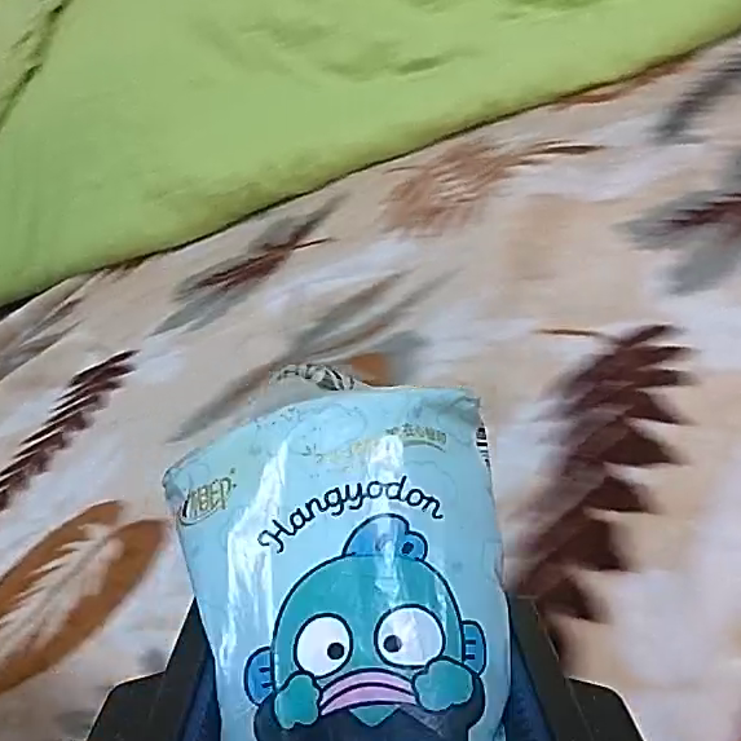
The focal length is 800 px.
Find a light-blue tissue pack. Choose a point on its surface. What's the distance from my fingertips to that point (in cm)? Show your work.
Where the fingertips would meet: at (364, 629), depth ~ 12.9 cm
Light-blue tissue pack: at (340, 541), depth ~ 10.2 cm
Ahead = object depth - fingertip depth = 10.2 - 12.9 = -2.7 cm
Right of the fingertips ~ -0.3 cm
Down from the fingertips ~ -2.0 cm
Distance = sqrt(ahead**2 + right**2 + down**2) = sqrt((-2.7)**2 + (-0.3)**2 + (-2.0)**2) = 3.4 cm
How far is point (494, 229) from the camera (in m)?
0.420
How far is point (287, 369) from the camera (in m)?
0.429
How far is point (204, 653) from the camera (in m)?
0.103
